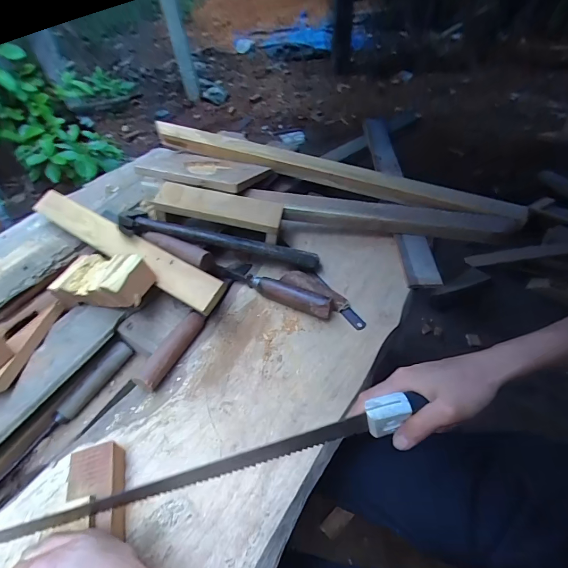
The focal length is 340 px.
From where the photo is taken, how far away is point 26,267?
511 mm

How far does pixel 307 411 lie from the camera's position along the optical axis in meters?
0.422

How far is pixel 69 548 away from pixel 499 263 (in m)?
1.512

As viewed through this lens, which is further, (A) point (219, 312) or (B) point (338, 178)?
(B) point (338, 178)

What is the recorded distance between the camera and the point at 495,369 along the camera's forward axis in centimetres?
30.7

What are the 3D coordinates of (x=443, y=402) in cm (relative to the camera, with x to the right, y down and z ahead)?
(14.1, 10.5, 30.2)

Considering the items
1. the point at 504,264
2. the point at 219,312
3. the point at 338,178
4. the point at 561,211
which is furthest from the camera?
the point at 561,211

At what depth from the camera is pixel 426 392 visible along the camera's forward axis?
313 millimetres

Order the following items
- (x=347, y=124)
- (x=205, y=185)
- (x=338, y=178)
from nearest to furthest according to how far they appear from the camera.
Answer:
(x=205, y=185), (x=338, y=178), (x=347, y=124)

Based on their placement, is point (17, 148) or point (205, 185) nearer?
point (205, 185)

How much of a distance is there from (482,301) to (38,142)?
226.1cm

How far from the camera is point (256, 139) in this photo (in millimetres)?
2315

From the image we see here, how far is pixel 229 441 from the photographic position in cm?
40.6

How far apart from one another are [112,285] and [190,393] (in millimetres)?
173

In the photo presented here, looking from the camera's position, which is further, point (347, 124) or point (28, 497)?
point (347, 124)

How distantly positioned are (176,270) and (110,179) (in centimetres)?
37.5

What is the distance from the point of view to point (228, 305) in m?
0.544

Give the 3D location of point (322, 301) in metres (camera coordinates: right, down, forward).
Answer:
(0.054, 0.026, 0.487)

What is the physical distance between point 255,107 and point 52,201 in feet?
7.293

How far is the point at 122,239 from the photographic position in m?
0.543

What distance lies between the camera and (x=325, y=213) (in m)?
0.593

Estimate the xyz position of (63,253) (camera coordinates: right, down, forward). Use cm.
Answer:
(-35.0, -4.8, 53.7)

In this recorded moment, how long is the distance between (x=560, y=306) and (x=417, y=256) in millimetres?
1080
